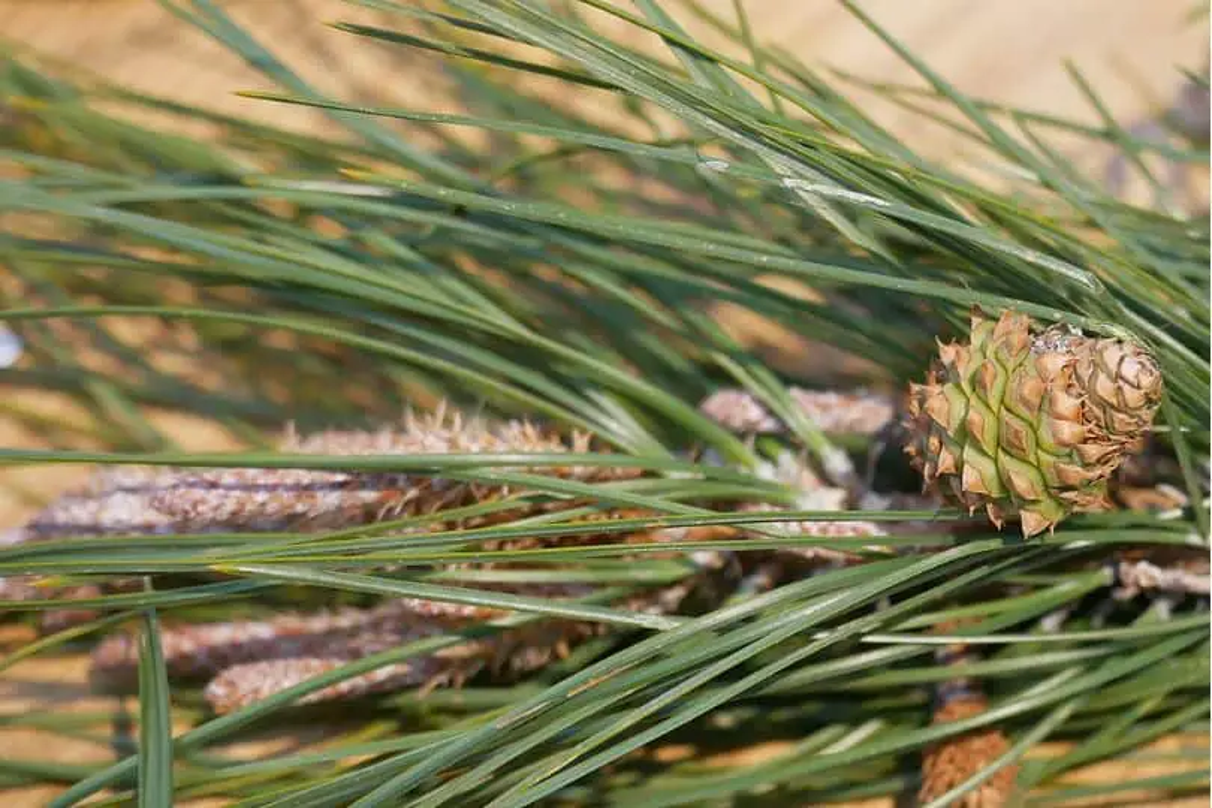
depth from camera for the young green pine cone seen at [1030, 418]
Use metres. The depth is 0.221 metres.
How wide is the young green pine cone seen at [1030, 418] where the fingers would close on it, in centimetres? Looks like 2.5 centimetres.
